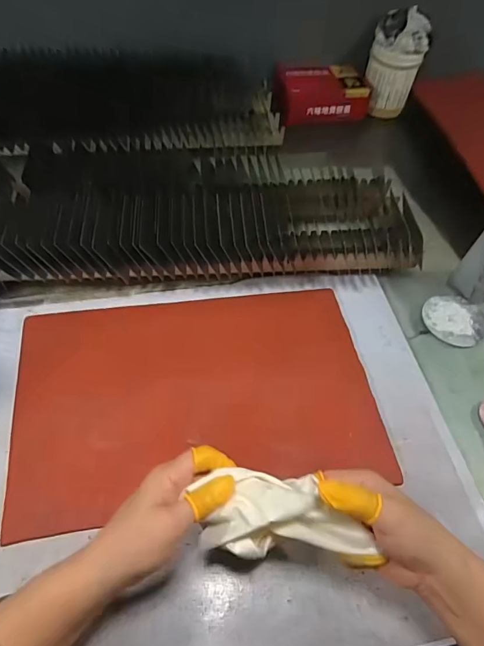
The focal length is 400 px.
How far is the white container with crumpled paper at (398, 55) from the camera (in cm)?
75.9
